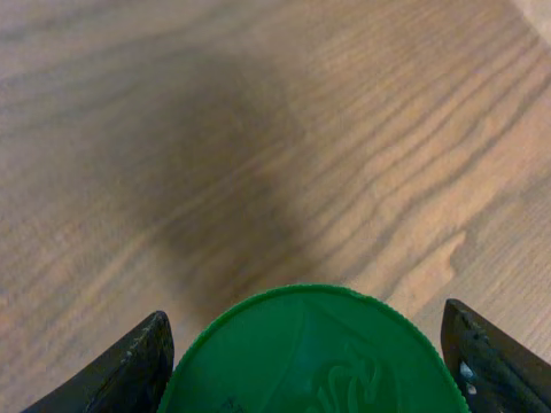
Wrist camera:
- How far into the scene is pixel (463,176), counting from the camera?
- about 228 millimetres
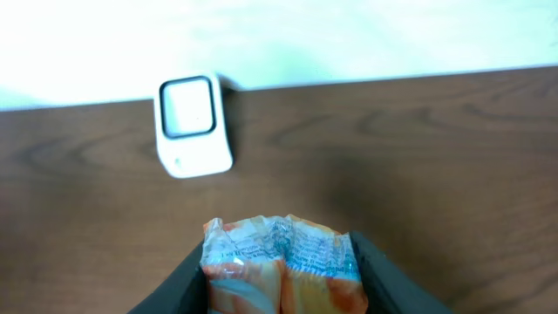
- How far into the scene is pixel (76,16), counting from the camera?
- about 357 millimetres
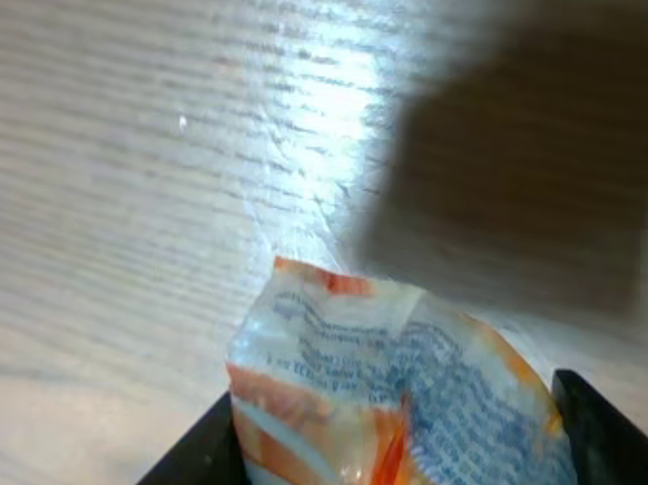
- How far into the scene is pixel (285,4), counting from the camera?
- about 106 millimetres
